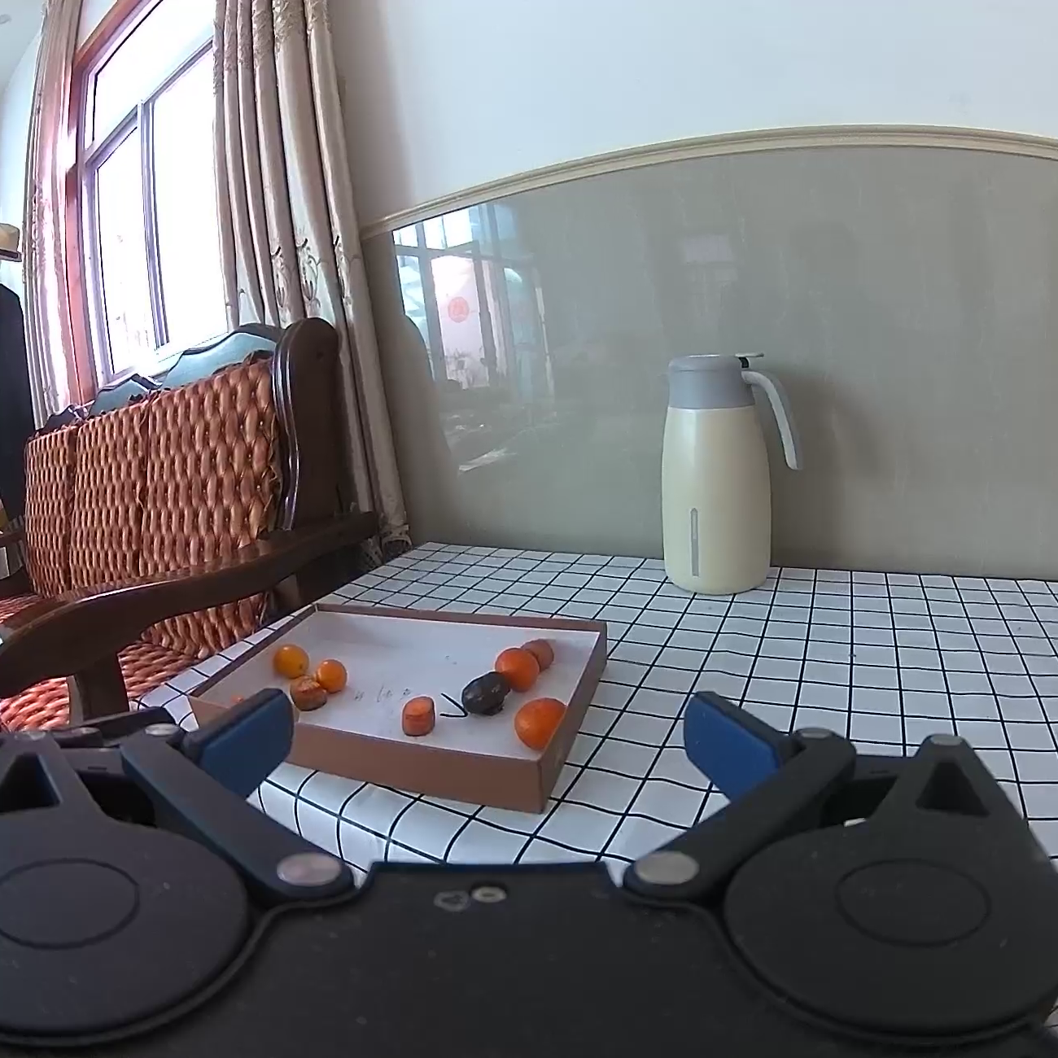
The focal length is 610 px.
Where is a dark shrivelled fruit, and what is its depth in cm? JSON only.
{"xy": [486, 693], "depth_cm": 50.1}
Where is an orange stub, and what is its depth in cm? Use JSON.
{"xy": [417, 716], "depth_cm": 48.3}
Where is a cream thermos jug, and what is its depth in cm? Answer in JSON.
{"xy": [719, 475], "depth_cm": 63.7}
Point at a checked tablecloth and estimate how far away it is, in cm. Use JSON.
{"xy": [872, 667], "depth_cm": 47.4}
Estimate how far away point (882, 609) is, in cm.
57.1
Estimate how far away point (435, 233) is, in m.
0.879
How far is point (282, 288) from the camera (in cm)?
96.2
